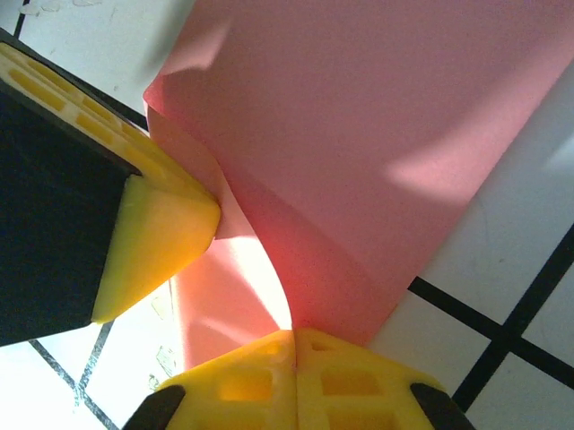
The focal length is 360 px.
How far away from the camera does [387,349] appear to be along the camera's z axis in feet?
0.284

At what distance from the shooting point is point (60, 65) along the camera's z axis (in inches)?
5.25

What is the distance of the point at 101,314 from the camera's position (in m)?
0.075

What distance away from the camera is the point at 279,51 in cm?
9.7

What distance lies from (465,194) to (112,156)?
74 millimetres

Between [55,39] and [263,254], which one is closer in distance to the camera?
[263,254]

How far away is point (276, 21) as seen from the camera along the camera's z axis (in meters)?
0.097

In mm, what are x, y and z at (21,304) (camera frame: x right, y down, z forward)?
(-50, 16, 65)

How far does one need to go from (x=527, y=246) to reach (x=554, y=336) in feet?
0.063

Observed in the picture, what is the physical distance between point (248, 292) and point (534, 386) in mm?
70

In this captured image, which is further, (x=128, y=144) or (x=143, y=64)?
(x=143, y=64)

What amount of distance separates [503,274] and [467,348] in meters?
0.018

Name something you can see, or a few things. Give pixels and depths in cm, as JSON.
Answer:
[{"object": "paper", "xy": [377, 117], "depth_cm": 8.7}]

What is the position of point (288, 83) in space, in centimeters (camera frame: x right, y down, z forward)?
(0.0, -3.7, 9.6)

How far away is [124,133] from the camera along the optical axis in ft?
0.303

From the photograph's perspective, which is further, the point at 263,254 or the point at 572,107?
the point at 263,254

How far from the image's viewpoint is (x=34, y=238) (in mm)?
62

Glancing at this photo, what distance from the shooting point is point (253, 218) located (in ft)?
0.330
